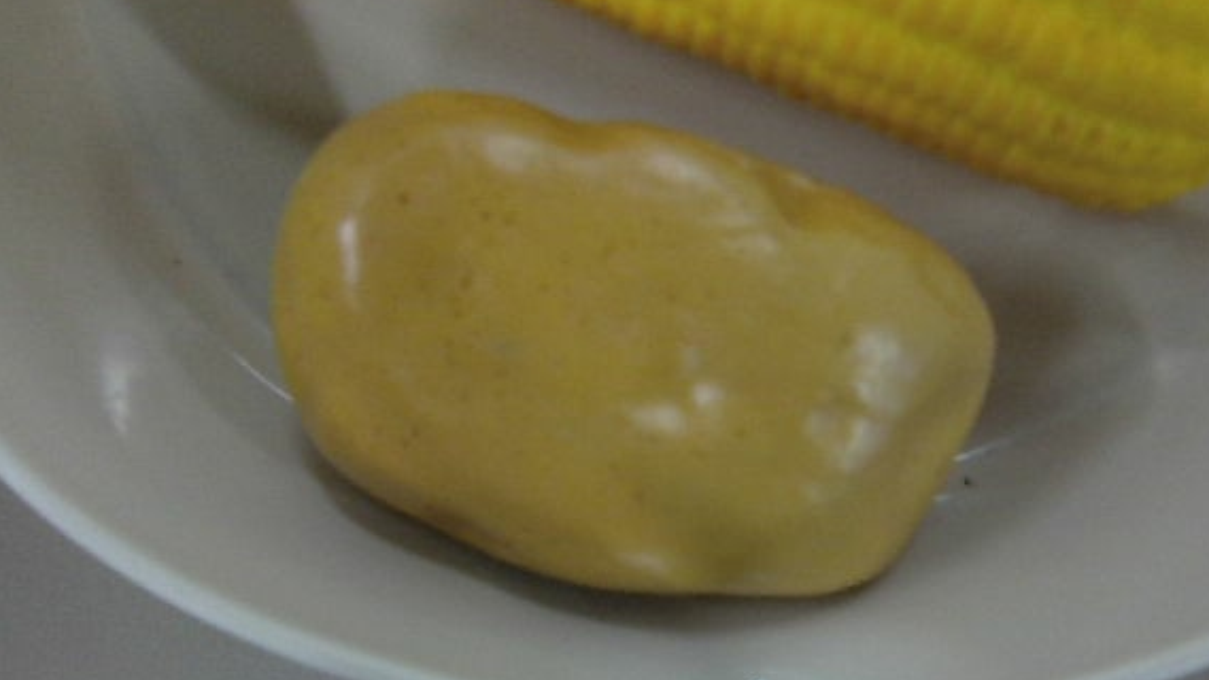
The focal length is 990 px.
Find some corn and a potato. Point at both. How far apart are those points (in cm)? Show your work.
Corn: at (1093, 90), depth ~ 14.9 cm
Potato: at (640, 358), depth ~ 13.9 cm
Gap across the image ~ 8.0 cm
Depth gap = 14.9 - 13.9 = 1.0 cm
Total distance = sqrt(gap across the image**2 + depth gap**2) = sqrt(8.0**2 + 1.0**2) = 8.1 cm
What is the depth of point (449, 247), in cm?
13.8
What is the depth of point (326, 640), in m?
0.11
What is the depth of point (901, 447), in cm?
14.5
